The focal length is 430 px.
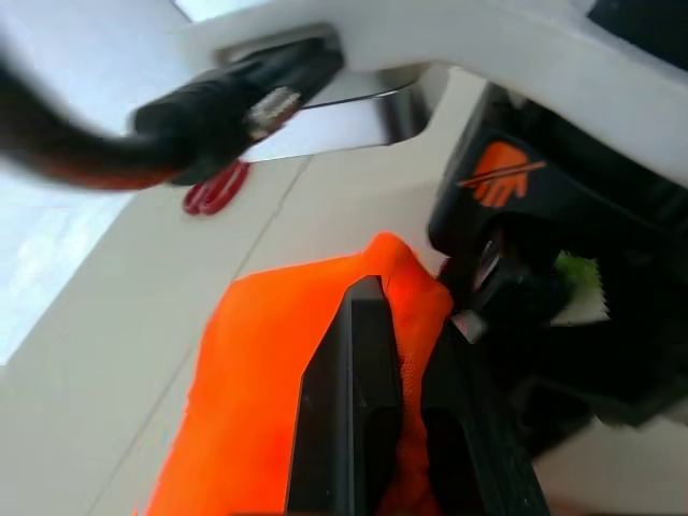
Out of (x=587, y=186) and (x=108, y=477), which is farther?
(x=108, y=477)

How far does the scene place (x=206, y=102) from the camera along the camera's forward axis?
6.5 cm

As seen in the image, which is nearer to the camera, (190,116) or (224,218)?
(190,116)

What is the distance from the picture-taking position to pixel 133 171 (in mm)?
62

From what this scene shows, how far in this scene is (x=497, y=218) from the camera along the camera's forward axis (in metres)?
0.089

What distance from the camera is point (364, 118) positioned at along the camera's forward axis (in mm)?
87

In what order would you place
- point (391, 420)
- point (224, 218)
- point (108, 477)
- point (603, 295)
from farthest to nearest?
point (224, 218)
point (108, 477)
point (603, 295)
point (391, 420)

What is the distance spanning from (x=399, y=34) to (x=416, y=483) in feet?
0.224

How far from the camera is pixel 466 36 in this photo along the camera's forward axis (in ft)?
0.203

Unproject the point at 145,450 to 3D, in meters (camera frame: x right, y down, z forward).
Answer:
(-0.125, 0.120, 0.266)

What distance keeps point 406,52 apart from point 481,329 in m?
0.055

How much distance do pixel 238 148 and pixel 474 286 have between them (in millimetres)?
57

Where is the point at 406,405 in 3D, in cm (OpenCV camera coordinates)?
(0.9, 2.1, 6.3)

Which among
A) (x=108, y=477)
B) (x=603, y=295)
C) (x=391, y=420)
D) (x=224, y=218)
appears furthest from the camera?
(x=224, y=218)

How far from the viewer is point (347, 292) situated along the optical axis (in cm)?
8.0

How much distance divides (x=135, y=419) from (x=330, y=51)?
0.977 ft

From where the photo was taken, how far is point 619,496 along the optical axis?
11.3 centimetres

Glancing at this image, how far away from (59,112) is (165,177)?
16 millimetres

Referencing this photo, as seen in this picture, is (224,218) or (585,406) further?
(224,218)

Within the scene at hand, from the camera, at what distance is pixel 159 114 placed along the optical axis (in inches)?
2.54

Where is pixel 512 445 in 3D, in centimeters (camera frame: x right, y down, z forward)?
(2.3, 2.5, 5.7)

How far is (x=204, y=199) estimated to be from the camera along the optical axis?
42.5cm

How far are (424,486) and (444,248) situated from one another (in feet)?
0.186
